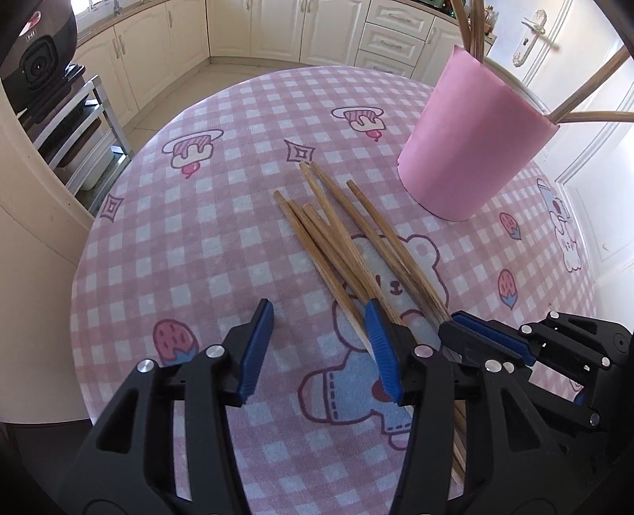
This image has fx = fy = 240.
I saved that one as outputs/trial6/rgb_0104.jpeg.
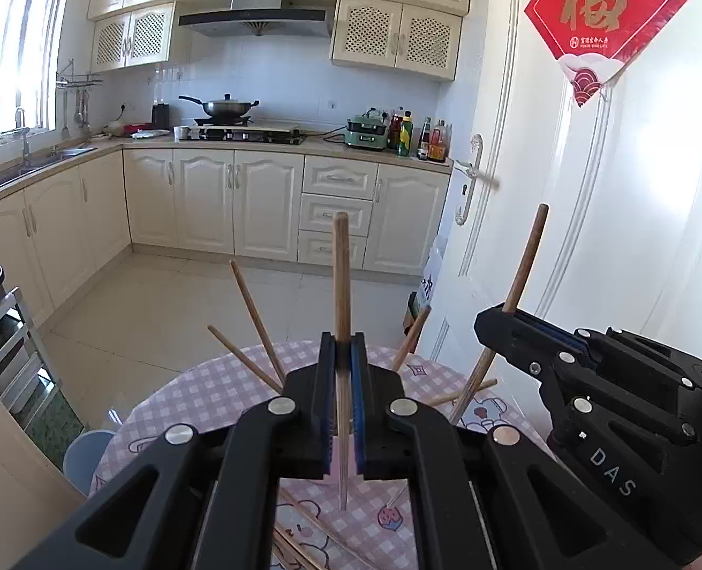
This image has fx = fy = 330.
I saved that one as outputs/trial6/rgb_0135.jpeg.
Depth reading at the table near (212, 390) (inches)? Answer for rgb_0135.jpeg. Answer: ~15.3 inches
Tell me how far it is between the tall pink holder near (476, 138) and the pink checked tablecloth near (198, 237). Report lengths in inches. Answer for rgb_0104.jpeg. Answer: ~6.6 inches
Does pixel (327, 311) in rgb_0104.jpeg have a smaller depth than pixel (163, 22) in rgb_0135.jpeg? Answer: Yes
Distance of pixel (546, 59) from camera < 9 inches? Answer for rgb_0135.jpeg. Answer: No
